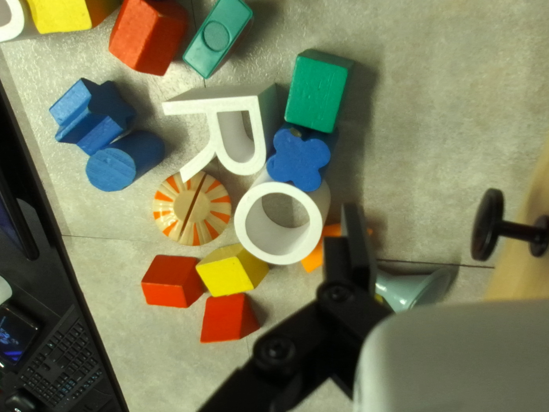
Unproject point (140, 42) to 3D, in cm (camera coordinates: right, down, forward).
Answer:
(-8.0, -9.8, 25.2)

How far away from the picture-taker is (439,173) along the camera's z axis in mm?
275

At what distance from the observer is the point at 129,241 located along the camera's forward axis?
0.38m

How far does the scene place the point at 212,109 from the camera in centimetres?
25.5

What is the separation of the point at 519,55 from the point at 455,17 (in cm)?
4.4

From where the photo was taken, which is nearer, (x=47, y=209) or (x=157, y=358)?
(x=47, y=209)

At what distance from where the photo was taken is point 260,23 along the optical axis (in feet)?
0.86

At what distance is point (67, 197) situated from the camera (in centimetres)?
37.7

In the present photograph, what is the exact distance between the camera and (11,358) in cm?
86.8

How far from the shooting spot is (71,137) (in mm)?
299

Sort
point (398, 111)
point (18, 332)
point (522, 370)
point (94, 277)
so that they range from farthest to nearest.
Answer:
point (18, 332) > point (94, 277) > point (398, 111) > point (522, 370)

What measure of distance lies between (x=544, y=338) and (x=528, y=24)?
219 millimetres

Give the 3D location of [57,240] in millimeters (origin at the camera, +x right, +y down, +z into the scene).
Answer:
(-206, 33, 407)

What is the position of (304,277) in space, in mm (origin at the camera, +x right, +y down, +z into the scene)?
(26, 62, 348)

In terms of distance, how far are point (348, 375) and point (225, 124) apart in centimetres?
19.2

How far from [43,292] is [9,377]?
30.6cm

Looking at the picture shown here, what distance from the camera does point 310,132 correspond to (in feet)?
0.84

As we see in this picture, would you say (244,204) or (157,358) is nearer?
(244,204)

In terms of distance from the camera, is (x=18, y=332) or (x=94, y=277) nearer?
(x=94, y=277)

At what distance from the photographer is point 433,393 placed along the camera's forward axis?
2.55 inches

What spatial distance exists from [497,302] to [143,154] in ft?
0.88

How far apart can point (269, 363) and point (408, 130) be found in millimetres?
214

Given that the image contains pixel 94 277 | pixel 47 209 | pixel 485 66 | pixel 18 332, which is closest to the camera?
pixel 485 66
